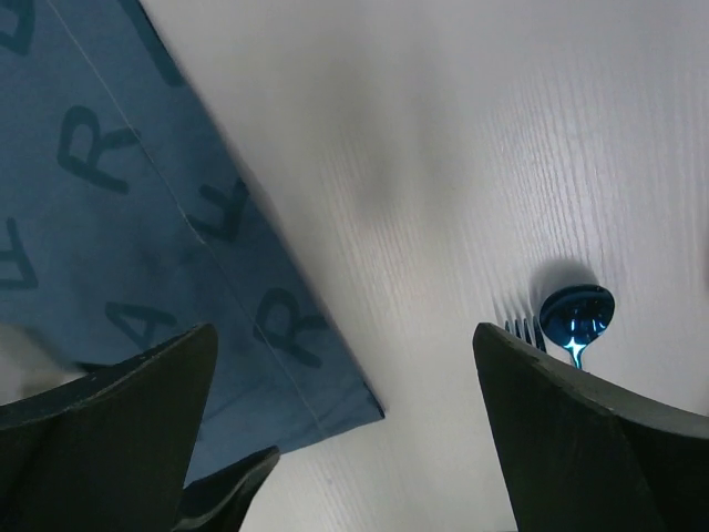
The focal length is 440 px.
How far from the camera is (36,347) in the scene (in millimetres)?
358

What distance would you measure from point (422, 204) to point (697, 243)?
149 mm

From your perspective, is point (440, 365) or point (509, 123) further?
point (440, 365)

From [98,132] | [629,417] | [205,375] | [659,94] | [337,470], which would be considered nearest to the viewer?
[629,417]

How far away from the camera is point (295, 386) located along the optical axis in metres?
0.316

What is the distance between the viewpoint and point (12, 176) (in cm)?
30.6

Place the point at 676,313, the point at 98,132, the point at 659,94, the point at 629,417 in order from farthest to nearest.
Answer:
1. the point at 98,132
2. the point at 676,313
3. the point at 659,94
4. the point at 629,417

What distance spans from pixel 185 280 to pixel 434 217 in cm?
17.8

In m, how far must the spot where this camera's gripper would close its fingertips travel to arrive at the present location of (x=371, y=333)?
0.143

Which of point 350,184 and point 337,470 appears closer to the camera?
point 350,184

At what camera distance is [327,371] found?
1.003 feet

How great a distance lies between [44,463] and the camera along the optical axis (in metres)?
0.066

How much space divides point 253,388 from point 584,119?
27.6 cm

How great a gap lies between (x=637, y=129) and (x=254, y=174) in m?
0.213

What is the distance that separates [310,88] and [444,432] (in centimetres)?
24.2

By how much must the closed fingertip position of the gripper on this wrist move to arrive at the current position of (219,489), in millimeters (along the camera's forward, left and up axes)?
(60, 61, -86)

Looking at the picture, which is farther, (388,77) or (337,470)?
(337,470)

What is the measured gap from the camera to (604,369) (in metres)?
0.264

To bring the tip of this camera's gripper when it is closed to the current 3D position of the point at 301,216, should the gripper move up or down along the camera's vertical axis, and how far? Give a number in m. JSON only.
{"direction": "up", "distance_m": 0.053}

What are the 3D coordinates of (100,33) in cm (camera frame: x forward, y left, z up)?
(26.0, 15.4, 14.3)

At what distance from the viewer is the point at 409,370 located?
29.3 centimetres

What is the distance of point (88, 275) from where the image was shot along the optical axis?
1.054 feet

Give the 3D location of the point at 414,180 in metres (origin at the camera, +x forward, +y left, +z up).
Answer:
(0.251, -0.035, 0.052)

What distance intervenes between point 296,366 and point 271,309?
4.5 centimetres

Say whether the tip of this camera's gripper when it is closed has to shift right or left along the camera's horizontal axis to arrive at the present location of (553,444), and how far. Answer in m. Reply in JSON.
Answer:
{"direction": "right", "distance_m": 0.046}

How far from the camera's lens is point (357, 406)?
0.310m

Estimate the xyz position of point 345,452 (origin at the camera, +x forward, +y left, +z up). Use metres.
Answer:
(0.329, 0.007, -0.139)
